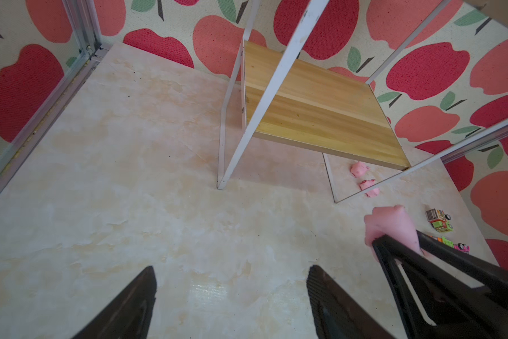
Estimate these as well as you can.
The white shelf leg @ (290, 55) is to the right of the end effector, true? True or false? True.
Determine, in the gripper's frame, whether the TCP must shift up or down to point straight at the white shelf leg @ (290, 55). Up.
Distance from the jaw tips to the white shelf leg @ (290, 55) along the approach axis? ~12.4 cm.
